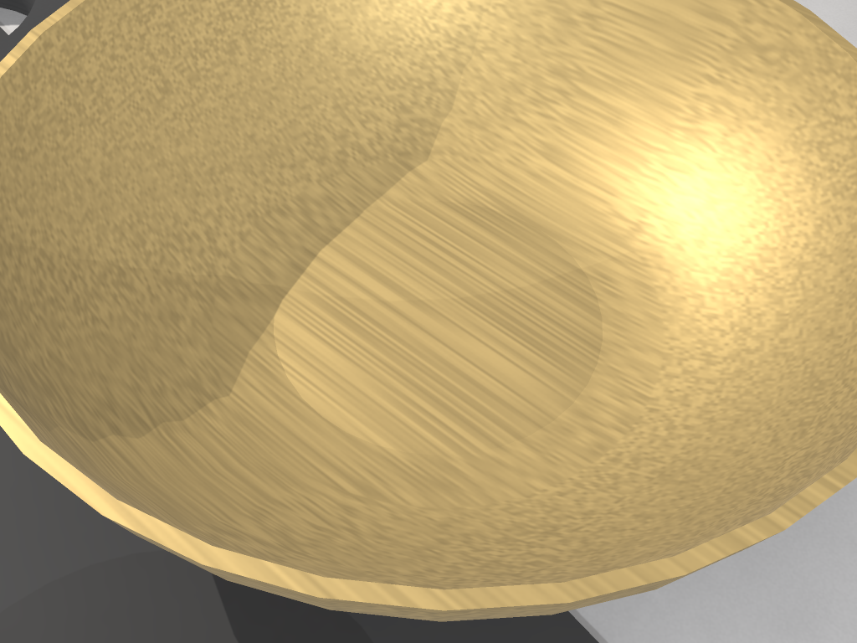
| range to the bowl near [433, 287] (centimetres) | 24.0 |
| nearest to cam (the spot at [69, 85]|the spot at [366, 615]) | spot at [366, 615] |
| the spot at [218, 203] z-depth (centimetres) | 24.6 |
| the spot at [235, 23] observed depth (centimetres) | 25.1 |
| the spot at [49, 534] observed depth (centimetres) | 20.0 |
| the bowl near [433, 287] → the spot at [669, 383] length (centimetres) | 6.2 |
